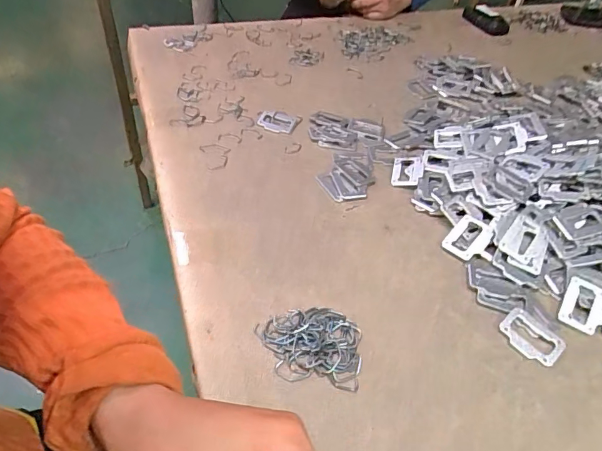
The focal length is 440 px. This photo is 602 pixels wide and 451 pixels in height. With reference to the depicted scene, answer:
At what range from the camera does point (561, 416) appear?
37.3 cm

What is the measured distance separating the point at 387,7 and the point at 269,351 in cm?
92.0

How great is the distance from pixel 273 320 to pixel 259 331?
0.017 metres

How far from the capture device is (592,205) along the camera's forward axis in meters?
0.512

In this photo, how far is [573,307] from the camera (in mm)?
445

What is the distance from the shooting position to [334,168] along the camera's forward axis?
564 mm

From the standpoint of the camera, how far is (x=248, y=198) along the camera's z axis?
530mm

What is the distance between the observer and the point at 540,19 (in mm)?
1081

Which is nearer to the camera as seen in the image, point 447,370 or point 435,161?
point 447,370

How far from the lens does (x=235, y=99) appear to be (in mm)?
661

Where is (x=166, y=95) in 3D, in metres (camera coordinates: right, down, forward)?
(-0.210, -0.203, 0.677)

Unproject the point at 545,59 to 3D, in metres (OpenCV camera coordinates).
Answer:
(0.562, -0.384, 1.042)

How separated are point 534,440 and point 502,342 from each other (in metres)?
0.086

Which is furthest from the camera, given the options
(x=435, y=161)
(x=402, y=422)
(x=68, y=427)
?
(x=435, y=161)

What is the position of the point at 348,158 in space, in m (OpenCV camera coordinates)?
(0.062, -0.088, 0.587)

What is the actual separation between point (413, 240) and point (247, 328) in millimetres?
217

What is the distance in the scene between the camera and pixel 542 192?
1.722ft

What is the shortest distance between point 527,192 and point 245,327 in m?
0.364

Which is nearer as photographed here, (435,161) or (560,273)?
(560,273)

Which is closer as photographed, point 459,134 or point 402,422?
point 402,422

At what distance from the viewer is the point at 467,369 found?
0.396 m

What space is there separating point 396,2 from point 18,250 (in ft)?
3.252

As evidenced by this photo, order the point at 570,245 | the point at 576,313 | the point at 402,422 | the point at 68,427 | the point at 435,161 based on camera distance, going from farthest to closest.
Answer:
1. the point at 435,161
2. the point at 570,245
3. the point at 576,313
4. the point at 402,422
5. the point at 68,427
